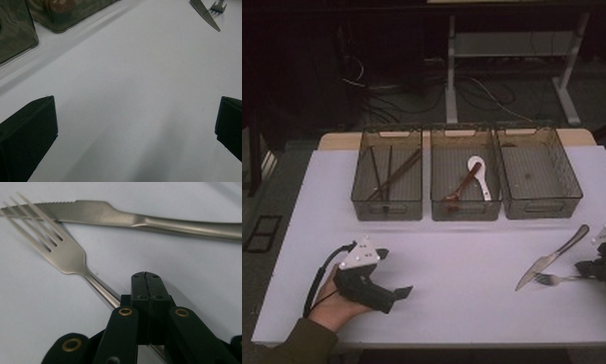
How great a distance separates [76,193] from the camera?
135 mm

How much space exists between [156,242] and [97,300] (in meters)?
0.058

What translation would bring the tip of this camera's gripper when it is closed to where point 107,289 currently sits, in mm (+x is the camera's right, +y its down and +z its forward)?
(-23, 5, 1)

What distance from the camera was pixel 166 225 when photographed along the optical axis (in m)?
0.117

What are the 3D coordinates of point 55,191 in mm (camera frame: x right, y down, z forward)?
(-54, -67, 137)

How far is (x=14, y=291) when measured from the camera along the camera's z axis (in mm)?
119

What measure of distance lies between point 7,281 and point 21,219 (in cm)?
5.0

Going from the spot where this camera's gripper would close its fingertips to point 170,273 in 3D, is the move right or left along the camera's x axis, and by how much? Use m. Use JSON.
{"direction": "right", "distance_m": 0.020}

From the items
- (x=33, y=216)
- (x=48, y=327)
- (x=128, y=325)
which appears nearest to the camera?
(x=128, y=325)

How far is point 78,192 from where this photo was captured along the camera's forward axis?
13.5cm

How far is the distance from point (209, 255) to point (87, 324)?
94 millimetres

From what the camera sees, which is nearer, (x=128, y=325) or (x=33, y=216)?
(x=128, y=325)

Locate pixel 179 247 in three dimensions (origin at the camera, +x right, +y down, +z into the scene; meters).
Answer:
(0.042, -0.018, 0.114)

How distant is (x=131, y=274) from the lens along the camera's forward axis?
0.373ft

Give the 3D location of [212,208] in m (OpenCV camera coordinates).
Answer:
(0.069, -0.049, 0.120)

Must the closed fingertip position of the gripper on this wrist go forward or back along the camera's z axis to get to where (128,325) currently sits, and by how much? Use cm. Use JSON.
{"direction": "back", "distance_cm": 5.2}

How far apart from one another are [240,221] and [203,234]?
0.099ft

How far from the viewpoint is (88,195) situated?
134 mm

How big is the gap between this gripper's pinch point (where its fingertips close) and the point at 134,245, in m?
0.028

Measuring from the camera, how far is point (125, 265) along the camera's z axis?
116mm

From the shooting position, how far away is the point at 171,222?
0.117m

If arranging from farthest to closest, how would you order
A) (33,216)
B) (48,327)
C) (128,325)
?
1. (33,216)
2. (48,327)
3. (128,325)

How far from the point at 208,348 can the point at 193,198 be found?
0.114m

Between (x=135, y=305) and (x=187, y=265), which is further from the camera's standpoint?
(x=187, y=265)

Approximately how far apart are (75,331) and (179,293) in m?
0.072

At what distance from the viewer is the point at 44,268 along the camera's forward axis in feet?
0.397

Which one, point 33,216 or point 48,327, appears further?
point 33,216
